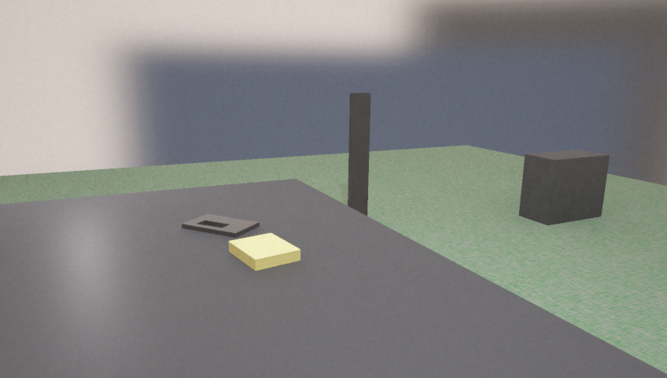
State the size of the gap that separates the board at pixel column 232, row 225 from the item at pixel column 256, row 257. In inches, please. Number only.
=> 2.5
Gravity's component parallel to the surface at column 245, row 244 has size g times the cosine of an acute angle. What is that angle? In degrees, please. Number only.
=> 90
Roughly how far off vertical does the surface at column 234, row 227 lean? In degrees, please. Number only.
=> 90
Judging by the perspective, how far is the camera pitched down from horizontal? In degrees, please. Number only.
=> 13
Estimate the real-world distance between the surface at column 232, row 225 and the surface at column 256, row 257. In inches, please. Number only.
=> 8.5
